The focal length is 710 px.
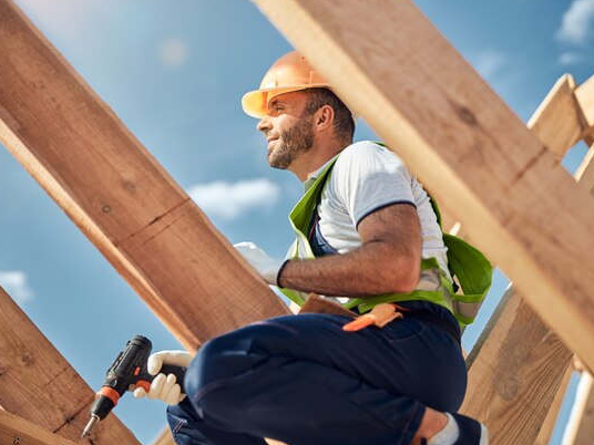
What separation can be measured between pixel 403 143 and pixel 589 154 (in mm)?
1772

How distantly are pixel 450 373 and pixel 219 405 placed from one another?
607mm

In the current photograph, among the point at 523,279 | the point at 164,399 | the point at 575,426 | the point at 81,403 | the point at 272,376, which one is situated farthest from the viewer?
the point at 575,426

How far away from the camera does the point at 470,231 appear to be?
1.31m

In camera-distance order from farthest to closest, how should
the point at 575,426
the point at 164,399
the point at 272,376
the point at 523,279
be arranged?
the point at 575,426
the point at 164,399
the point at 272,376
the point at 523,279

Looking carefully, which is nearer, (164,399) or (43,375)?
(164,399)

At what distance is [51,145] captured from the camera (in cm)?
176

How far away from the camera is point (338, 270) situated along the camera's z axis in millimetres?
1770

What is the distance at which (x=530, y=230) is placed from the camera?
1.24 meters

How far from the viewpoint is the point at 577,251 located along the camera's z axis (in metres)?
1.25

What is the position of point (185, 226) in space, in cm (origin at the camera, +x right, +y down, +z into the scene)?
(-27, 1, 172)

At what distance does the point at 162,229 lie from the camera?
170 cm

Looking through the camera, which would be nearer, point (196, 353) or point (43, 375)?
point (196, 353)

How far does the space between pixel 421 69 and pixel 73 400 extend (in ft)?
7.05

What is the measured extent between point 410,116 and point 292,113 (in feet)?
4.80

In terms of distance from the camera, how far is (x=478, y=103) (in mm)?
1284

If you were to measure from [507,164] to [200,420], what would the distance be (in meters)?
1.28

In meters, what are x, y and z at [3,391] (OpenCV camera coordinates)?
(-1.14, 0.66, 2.78)

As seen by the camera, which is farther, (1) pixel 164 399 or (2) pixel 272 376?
(1) pixel 164 399

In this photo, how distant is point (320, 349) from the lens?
1603mm

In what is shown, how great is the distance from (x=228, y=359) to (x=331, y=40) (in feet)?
2.32

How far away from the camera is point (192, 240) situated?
1709 millimetres

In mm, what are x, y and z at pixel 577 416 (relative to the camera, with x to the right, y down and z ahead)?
(2175, 1506, 5430)
